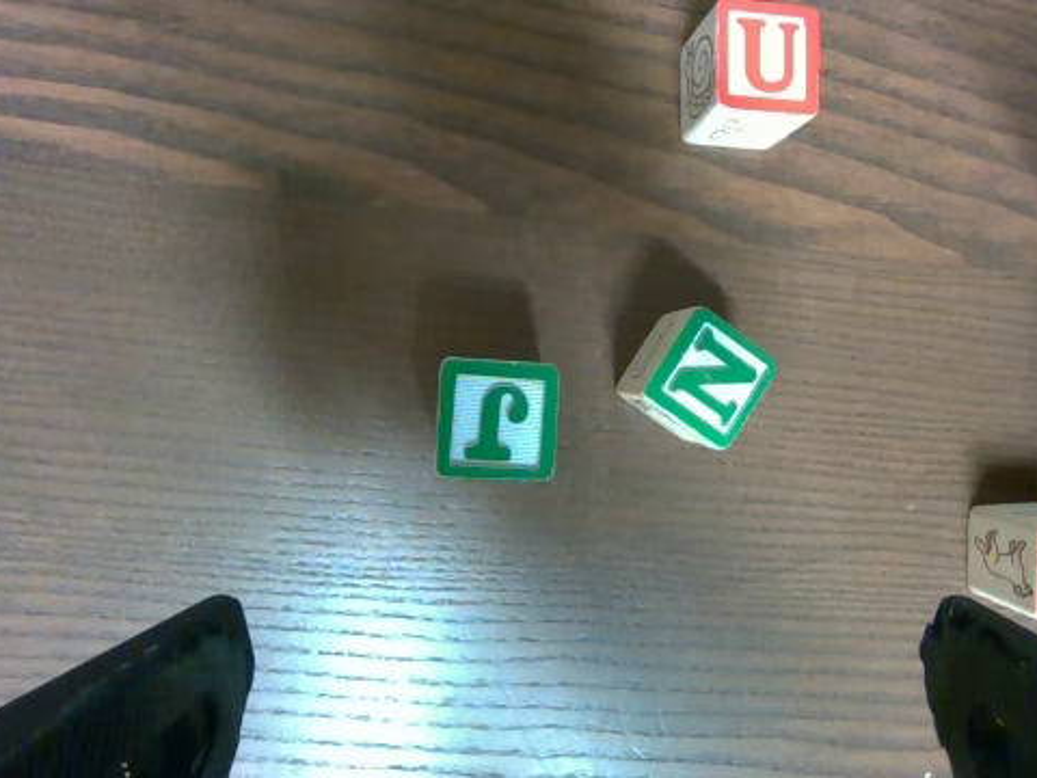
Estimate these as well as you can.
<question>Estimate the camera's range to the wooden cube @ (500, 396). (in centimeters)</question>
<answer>I'd say 17.8 cm.</answer>
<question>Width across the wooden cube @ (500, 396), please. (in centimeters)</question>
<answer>I'd put it at 2.9 cm.</answer>
